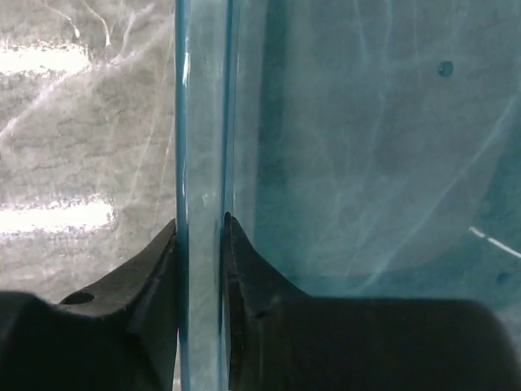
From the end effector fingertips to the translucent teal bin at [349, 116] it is 9.8 centimeters.
